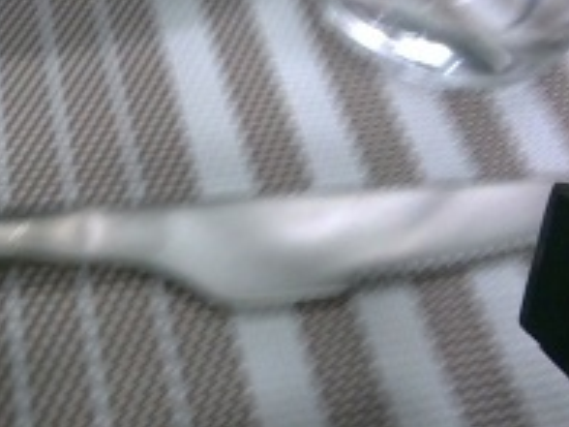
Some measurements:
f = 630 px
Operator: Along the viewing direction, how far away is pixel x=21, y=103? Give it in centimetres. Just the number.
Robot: 12.4
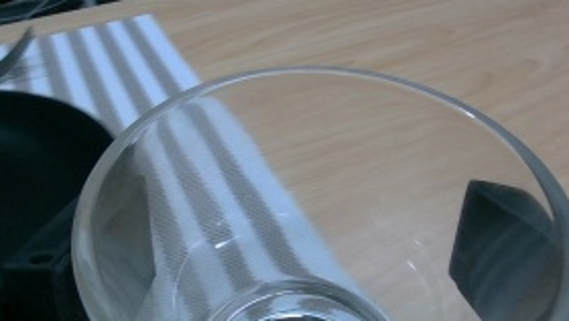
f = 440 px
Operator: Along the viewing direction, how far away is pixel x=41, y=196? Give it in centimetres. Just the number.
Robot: 20.9
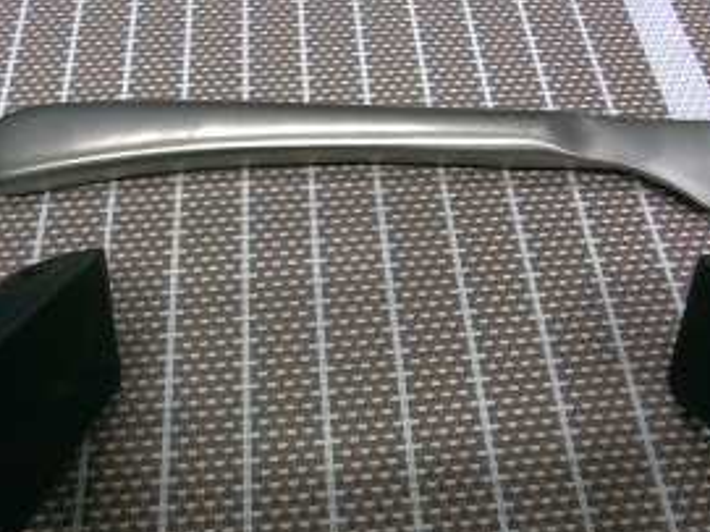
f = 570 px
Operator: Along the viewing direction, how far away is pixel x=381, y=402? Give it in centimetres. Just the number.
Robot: 9.4
